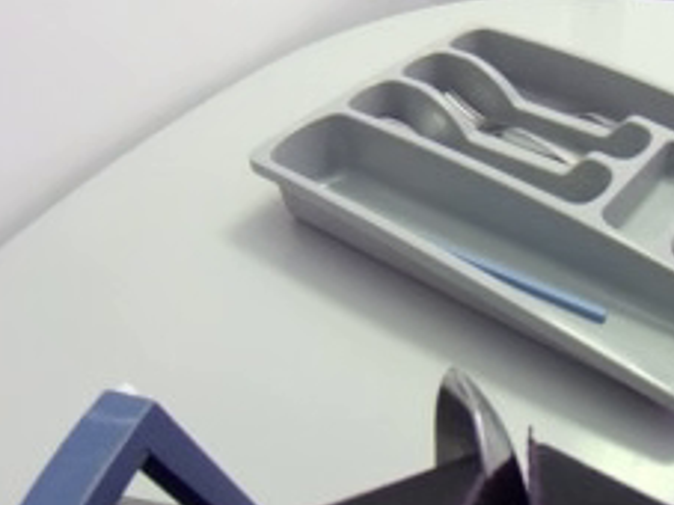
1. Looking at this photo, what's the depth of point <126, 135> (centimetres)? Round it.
68 cm
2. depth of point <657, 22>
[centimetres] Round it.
72 cm
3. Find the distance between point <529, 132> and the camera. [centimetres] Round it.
55 cm
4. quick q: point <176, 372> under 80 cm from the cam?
Yes
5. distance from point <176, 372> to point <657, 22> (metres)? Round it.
0.67 m
